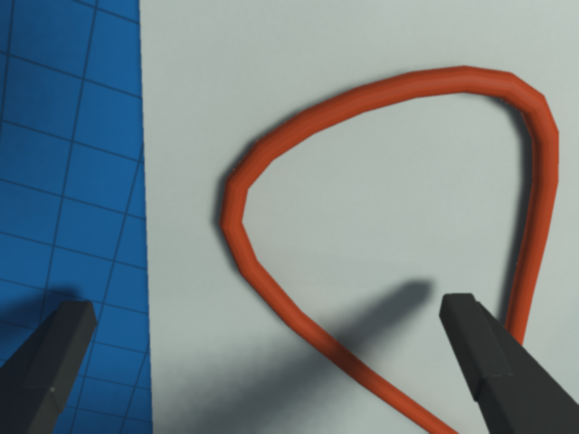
Operator: Along the viewing direction, how far away is the point at (214,110)? Answer in a sentence.
Robot: The range from the camera to the point at (214,110) is 10.7 cm.
Operator: Along the viewing direction, how far away is the point at (512,147)? Answer in a sentence.
Robot: The range from the camera to the point at (512,147) is 11.5 cm.
Operator: Along the viewing direction, how far away is the point at (383,117)? Answer in a sentence.
Robot: The range from the camera to the point at (383,117) is 11.0 cm.
Operator: Along the viewing direction, how far away is the point at (488,250)? Answer in a sentence.
Robot: The range from the camera to the point at (488,250) is 13.0 cm.
Operator: Along the viewing direction, how far away is the point at (565,318)? Answer in a sentence.
Robot: The range from the camera to the point at (565,318) is 14.4 cm.
Operator: Along the viewing direction, how far away is the point at (232,273)? Answer in a sentence.
Robot: The range from the camera to the point at (232,273) is 12.9 cm.
Operator: Need depth of the point at (45,152) from the camera. Answer in a sentence.
Robot: Looking through the camera, the point at (45,152) is about 11.1 cm away.
Operator: Give me the direct distance from the point at (214,110) to the point at (512,147). Answer in a sentence.
Robot: The actual distance between the point at (214,110) and the point at (512,147) is close to 6.6 cm.
